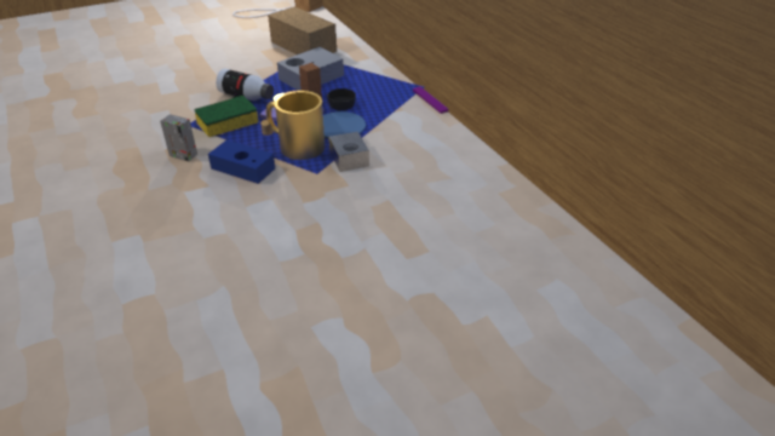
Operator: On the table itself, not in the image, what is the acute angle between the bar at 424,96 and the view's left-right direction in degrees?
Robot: 61°
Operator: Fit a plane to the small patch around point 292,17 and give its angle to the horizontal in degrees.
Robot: 1°
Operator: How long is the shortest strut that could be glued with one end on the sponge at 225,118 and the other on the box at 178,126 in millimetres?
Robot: 55mm
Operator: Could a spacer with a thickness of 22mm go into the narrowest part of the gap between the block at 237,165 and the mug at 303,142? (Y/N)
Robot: Y
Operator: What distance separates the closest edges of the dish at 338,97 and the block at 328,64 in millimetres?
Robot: 69mm
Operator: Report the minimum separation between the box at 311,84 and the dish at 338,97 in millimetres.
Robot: 14mm
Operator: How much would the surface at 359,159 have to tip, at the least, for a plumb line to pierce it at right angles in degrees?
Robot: 89°
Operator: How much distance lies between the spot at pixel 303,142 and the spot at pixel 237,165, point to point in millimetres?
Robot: 120mm
